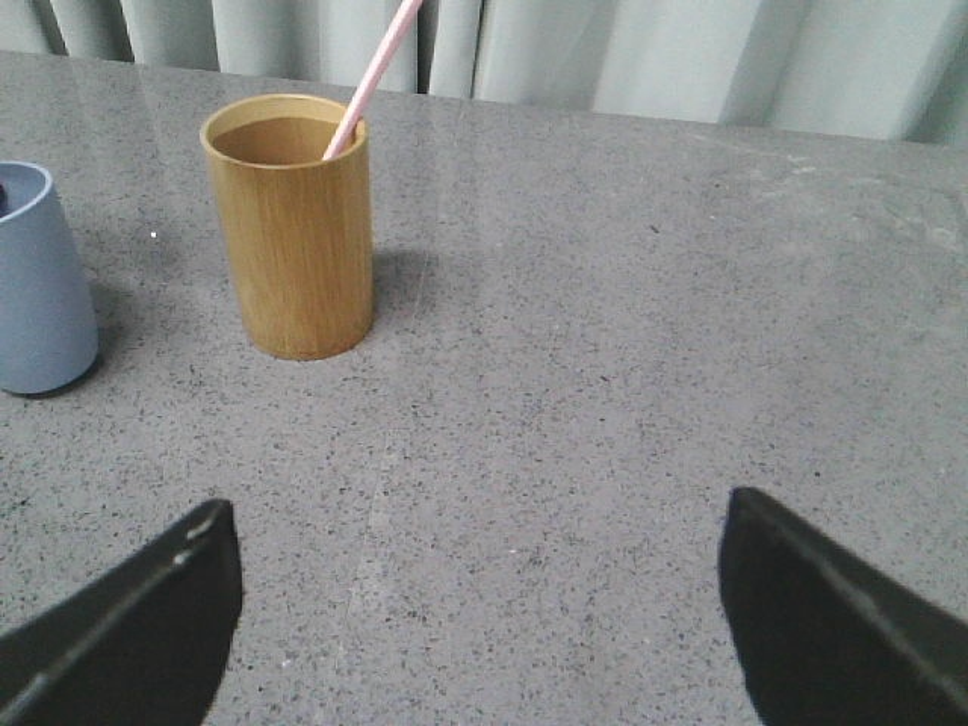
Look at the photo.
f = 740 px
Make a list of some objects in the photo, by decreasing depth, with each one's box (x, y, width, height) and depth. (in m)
1. pink straw: [322, 0, 102, 160]; 0.384 m
2. blue cup: [0, 162, 98, 233]; 0.377 m
3. brown wooden cup: [200, 94, 174, 266]; 0.372 m

